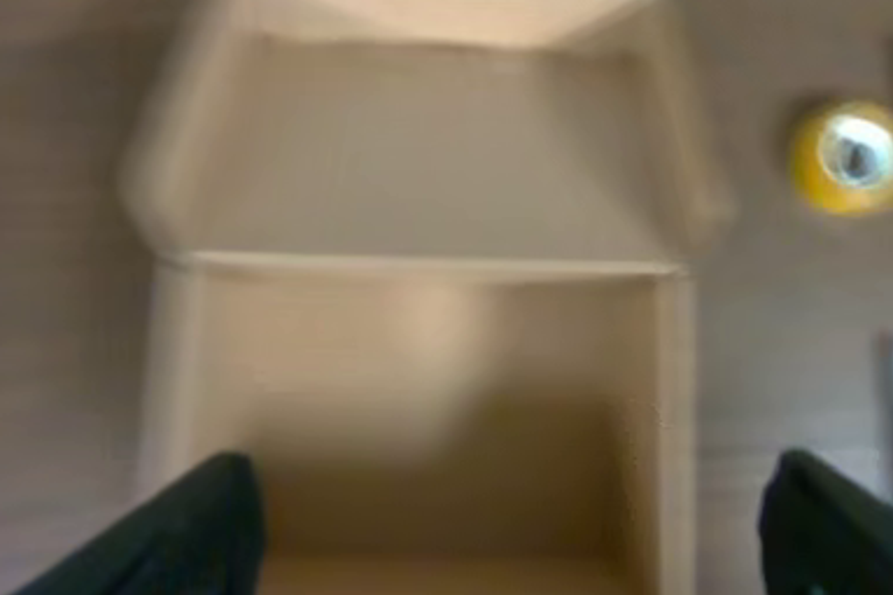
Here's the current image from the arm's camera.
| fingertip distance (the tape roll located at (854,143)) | 35.2 cm. |
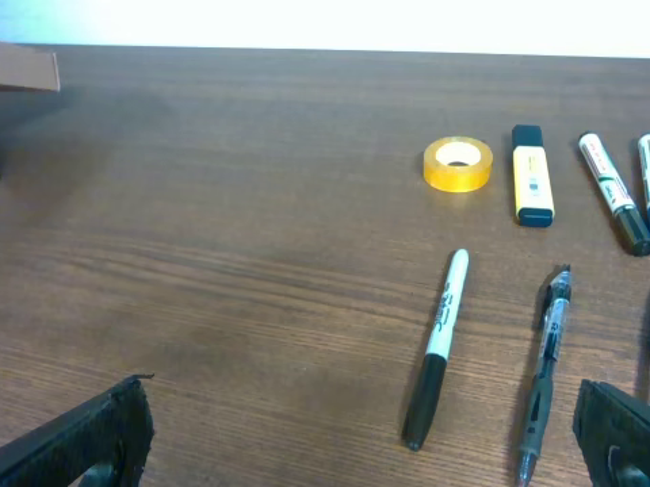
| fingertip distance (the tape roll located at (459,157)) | 29.7 cm. |
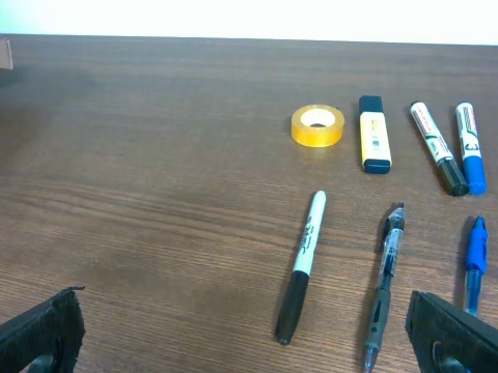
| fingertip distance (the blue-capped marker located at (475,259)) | 21.4 cm. |
